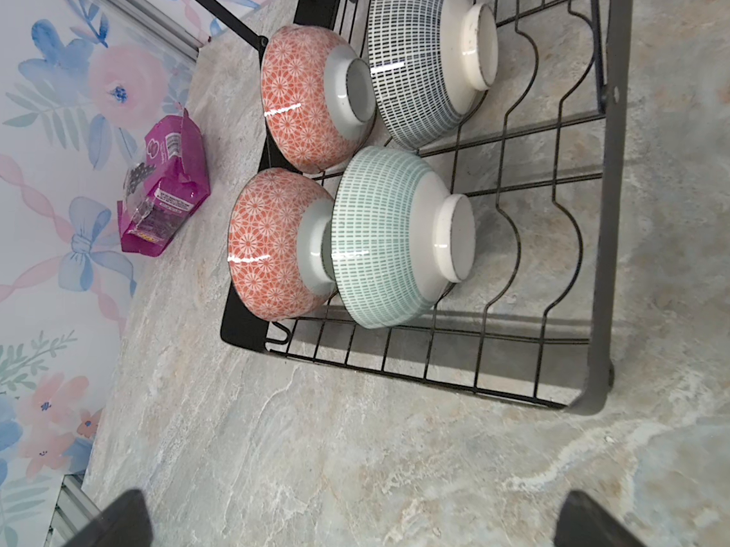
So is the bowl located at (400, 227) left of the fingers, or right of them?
right
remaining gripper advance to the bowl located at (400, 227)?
roughly 16.7 centimetres
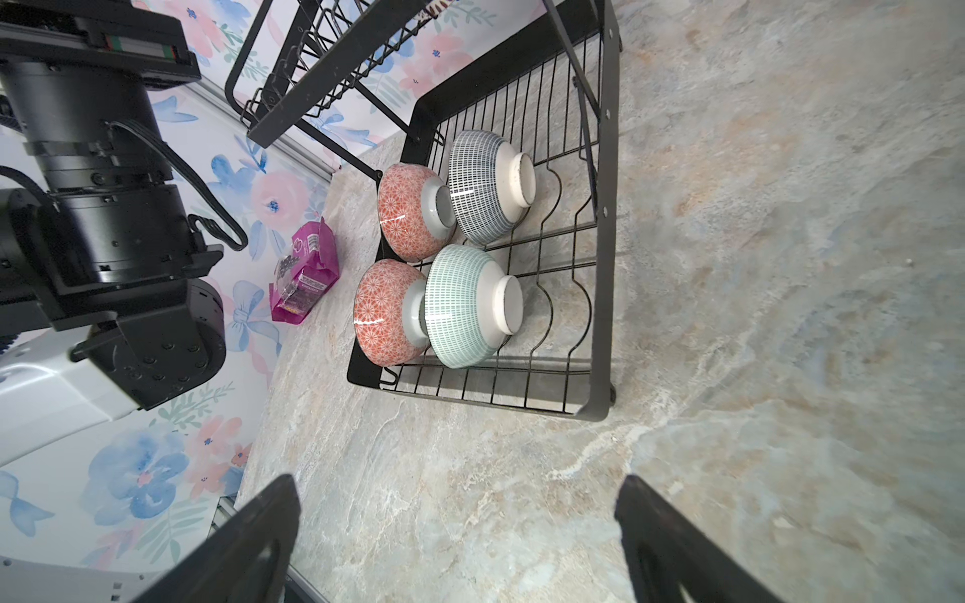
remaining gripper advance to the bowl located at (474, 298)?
roughly 19.6 centimetres
